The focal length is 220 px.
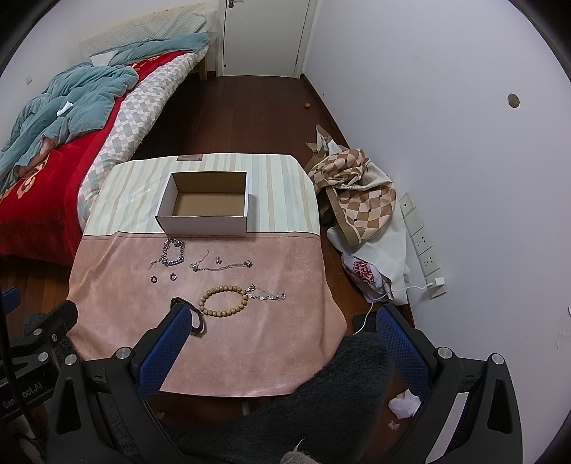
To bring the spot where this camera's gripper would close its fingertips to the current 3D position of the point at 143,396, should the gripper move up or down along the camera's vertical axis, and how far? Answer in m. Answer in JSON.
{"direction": "down", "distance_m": 0.019}

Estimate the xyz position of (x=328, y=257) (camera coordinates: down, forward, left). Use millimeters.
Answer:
(68, 962, -197)

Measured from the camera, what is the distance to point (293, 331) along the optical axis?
373 millimetres

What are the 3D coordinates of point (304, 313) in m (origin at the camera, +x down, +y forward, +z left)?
(0.130, 0.391, -0.037)

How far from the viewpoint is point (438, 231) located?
2.150 feet

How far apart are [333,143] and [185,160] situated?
0.749 meters

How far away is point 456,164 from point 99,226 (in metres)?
1.055

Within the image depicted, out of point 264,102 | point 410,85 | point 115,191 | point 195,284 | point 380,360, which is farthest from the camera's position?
point 264,102

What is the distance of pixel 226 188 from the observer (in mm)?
478

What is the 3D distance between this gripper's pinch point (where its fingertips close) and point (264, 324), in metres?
0.267

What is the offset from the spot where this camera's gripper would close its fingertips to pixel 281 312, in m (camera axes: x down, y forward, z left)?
(0.090, 0.257, 0.006)

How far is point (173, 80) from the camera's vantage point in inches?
33.59

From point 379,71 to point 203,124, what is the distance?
1.173 m

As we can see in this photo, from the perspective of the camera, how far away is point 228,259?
0.418m

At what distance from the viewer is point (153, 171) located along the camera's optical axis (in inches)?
19.58

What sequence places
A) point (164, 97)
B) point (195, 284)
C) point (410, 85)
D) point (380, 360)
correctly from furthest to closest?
point (164, 97) → point (410, 85) → point (195, 284) → point (380, 360)

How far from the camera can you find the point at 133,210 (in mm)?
429

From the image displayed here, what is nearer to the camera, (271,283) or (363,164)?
(271,283)

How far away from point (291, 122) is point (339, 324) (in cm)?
145.7

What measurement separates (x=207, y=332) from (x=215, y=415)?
54.3 cm

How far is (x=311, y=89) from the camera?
173.3cm

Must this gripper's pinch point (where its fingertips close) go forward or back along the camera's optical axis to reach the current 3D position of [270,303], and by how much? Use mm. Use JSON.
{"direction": "forward", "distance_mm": 261}

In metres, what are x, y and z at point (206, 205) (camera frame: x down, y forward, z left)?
(-0.083, 0.467, 0.174)

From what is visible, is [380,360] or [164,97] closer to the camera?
[380,360]

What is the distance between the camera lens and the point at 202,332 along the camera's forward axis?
13.57 inches

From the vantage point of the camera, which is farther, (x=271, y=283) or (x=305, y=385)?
(x=271, y=283)

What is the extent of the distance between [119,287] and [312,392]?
41.2 cm
